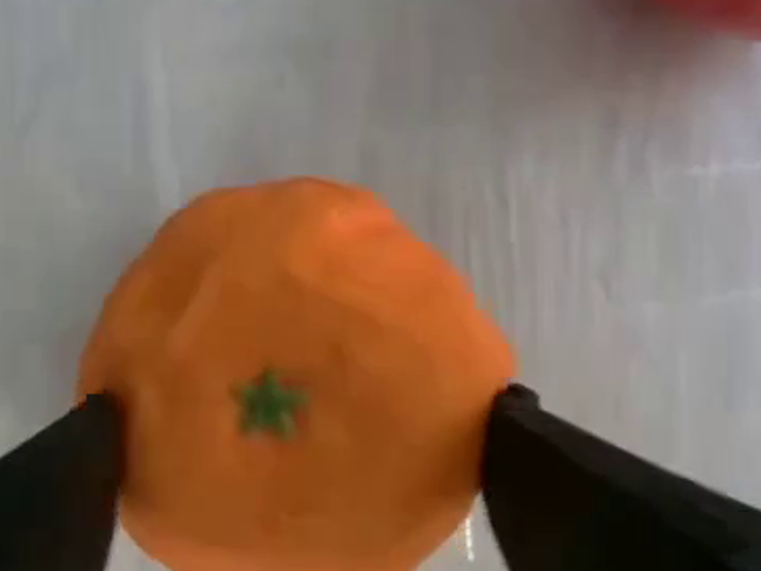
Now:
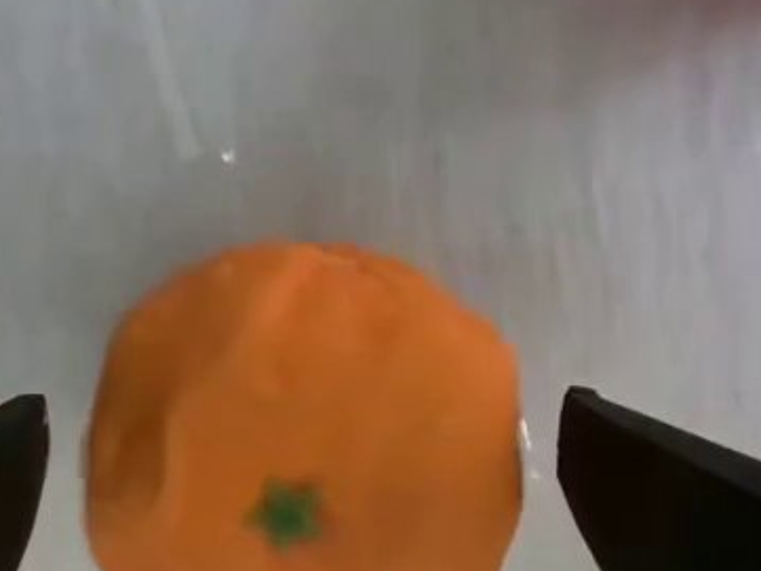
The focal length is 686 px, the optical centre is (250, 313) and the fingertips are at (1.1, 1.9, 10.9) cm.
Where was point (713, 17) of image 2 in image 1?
[624, 65]
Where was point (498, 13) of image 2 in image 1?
[447, 31]
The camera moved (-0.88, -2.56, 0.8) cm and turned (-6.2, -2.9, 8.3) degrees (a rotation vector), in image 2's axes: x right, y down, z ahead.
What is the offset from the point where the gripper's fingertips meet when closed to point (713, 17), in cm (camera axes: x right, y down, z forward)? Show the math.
In image 1: (624, 65)
Lens distortion: small
With the camera's turn undone = (624, 65) rotated by (6.2, 2.9, -8.3) degrees = (642, -91)
Shift in y = -91 - 17 = -108 px
Pixels from centre = -91 - 313 = -404 px
Depth = (focal length * move down - pixels from centre * move ahead) / shift = (686 * (-2.56) - (-404) * 0.8) / (-108) = (-1756.16 - (-323.2)) / (-108) = -1432.96 / (-108) = 13.3 cm
Right of the camera = (x - centre x) * depth / focal length = (713 - 250) * 13.3 / 686 = 9.0 cm
Down from the camera = (y - centre y) * depth / focal length = (17 - 313) * 13.3 / 686 = -5.7 cm
From the fingertips = (right, down, depth) - fingertips = (9.0, -5.7, 13.3) - (1.1, 1.9, 10.9) = (7.9, -7.6, 2.4) cm
If I closed now, would that point be between the fingertips? no
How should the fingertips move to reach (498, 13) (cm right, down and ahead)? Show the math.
In image 1: (447, 31)
Lens distortion: small
With the camera's turn undone = (447, 31) rotated by (6.2, 2.9, -8.3) degrees = (445, -96)
Shift in y = -96 - 13 = -109 px
Pixels from centre = -96 - 313 = -409 px
Depth = (focal length * move down - pixels from centre * move ahead) / shift = (686 * (-2.56) - (-409) * 0.8) / (-109) = (-1756.16 - (-327.2)) / (-109) = -1428.96 / (-109) = 13.1 cm
Right of the camera = (x - centre x) * depth / focal length = (498 - 250) * 13.1 / 686 = 4.7 cm
Down from the camera = (y - centre y) * depth / focal length = (13 - 313) * 13.1 / 686 = -5.7 cm
From the fingertips = (right, down, depth) - fingertips = (4.7, -5.7, 13.1) - (1.1, 1.9, 10.9) = (3.6, -7.6, 2.2) cm
If I closed now, would that point be between the fingertips? no
